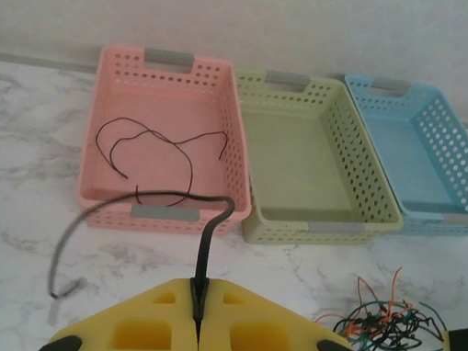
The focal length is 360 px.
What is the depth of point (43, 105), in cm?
57.4
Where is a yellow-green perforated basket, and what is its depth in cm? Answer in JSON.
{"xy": [319, 183], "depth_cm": 59.5}
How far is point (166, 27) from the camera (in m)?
0.597
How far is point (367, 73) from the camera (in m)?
0.684
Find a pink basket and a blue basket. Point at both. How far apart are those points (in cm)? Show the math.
Pink basket: pixel (182, 94), depth ≈ 62.4 cm
Blue basket: pixel (438, 172), depth ≈ 66.2 cm
Gap across the image ≈ 49.3 cm
Depth gap = 66.2 - 62.4 = 3.8 cm
Straight-line distance = sqrt(gap across the image^2 + depth gap^2) = sqrt(49.3^2 + 3.8^2) = 49.4 cm
